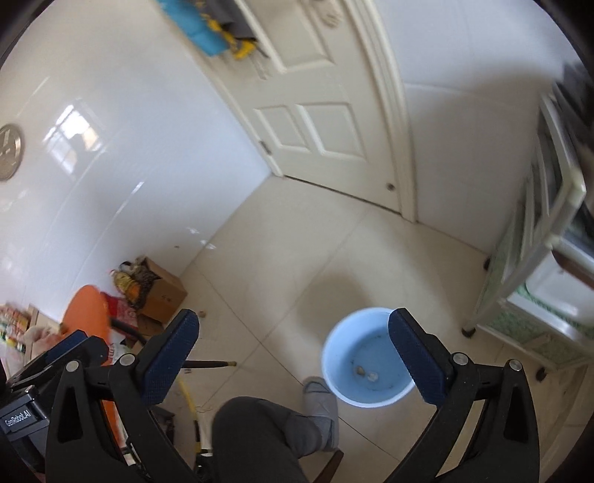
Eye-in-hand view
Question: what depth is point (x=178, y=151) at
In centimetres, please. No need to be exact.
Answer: around 104 centimetres

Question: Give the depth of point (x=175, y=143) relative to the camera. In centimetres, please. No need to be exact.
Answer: around 101 centimetres

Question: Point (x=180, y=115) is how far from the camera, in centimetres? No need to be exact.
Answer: around 96 centimetres

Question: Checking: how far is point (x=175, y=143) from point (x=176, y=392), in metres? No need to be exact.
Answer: around 1.28 metres

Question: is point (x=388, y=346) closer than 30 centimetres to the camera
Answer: no

